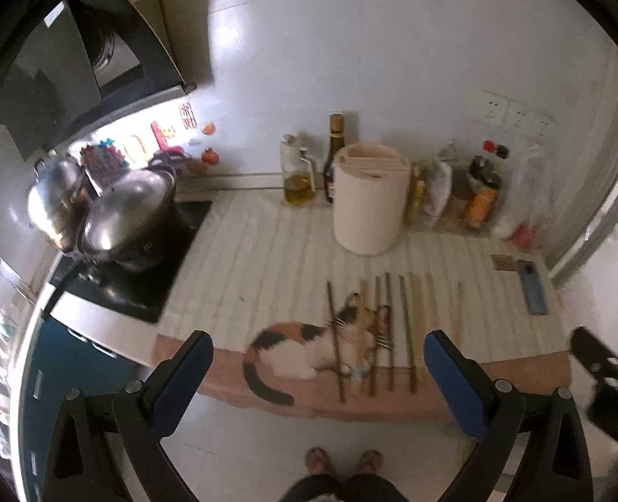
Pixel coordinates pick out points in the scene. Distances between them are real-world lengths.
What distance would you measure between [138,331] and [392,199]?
1.970ft

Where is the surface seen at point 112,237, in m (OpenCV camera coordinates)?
(-0.445, -0.035, 0.449)

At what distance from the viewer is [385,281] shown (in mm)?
494

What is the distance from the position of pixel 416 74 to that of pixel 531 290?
555 millimetres

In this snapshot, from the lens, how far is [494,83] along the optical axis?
0.346 m

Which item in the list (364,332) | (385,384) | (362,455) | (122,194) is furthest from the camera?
(362,455)

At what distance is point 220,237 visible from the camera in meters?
0.605

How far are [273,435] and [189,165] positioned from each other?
3.674 ft

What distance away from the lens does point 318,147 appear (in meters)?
0.584

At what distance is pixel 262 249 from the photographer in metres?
0.570

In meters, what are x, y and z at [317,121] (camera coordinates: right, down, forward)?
(0.017, -0.296, 0.527)

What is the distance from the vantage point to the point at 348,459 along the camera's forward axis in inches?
32.10

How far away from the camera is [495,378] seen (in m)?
0.341

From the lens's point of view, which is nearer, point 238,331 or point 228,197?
point 238,331

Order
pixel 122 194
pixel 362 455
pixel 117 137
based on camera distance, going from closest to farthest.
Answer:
pixel 122 194
pixel 117 137
pixel 362 455

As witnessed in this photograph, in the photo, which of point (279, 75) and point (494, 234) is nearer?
point (279, 75)

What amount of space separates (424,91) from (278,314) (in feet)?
1.807

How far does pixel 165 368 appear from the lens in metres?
0.078

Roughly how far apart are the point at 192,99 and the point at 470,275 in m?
0.774

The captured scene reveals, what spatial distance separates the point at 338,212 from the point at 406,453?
1077mm

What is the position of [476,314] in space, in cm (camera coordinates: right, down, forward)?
(34.2, 12.8, 42.6)

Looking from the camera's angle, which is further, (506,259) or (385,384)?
(506,259)

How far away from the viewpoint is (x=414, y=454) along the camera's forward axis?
0.786m
